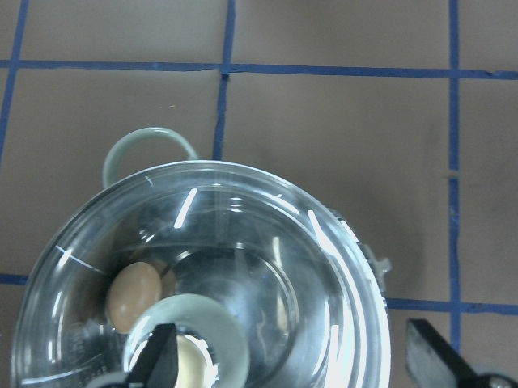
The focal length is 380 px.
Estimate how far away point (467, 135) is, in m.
0.380
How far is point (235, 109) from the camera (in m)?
0.399
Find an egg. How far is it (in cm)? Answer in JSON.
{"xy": [135, 290], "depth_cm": 30.4}
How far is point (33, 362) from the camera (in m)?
0.252
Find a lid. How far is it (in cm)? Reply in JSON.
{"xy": [231, 234], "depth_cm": 32.9}
